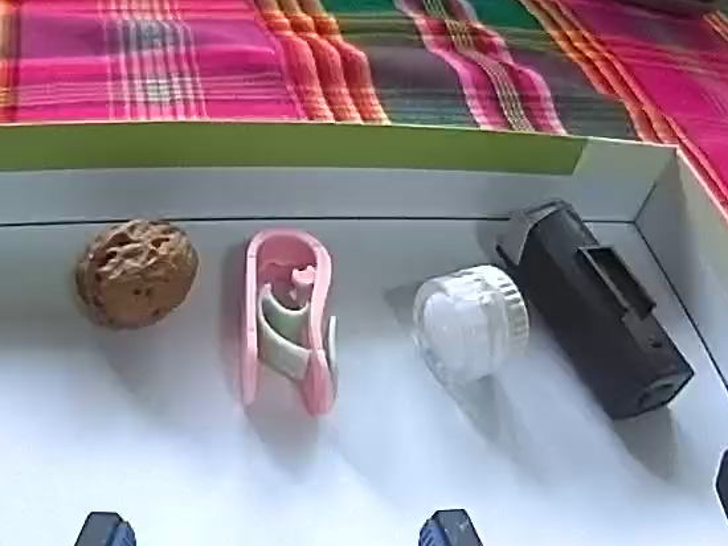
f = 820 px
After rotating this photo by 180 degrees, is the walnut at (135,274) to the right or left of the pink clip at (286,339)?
right
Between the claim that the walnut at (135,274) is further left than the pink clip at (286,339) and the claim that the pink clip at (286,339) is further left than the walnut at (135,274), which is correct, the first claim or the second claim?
the first claim
